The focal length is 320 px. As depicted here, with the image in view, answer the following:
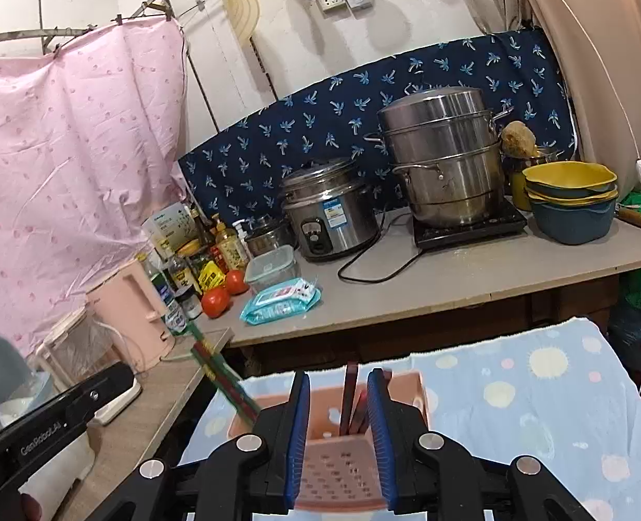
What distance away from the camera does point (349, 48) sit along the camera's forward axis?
997 mm

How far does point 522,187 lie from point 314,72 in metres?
0.822

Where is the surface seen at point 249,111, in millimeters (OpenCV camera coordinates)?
(-285, -605, 1177)

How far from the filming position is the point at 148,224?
1.081 meters

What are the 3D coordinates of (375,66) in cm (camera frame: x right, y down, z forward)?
(16.5, -64.1, 90.5)

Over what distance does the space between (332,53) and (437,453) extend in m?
1.257

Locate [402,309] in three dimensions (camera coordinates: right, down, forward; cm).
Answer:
(15.4, 8.9, 58.6)

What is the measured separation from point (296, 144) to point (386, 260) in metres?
0.563

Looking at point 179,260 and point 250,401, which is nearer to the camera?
point 250,401

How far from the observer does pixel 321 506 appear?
28.9cm

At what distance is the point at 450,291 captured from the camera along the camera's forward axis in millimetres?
578

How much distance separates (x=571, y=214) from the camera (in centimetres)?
51.0

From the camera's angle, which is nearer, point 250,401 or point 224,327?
point 250,401

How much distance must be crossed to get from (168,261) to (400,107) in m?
0.835

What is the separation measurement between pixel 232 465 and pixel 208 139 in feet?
4.613

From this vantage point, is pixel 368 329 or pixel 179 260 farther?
pixel 179 260

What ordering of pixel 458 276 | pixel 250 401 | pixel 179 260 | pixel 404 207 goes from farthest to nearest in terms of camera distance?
pixel 404 207, pixel 179 260, pixel 458 276, pixel 250 401

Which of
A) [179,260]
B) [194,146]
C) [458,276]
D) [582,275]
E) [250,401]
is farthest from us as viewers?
[194,146]

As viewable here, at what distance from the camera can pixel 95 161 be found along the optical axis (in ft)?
2.846

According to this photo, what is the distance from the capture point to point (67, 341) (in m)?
0.602

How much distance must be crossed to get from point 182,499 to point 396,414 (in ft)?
0.216

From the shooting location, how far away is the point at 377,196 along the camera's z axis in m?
1.140

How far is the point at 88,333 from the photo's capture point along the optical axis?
0.606 m
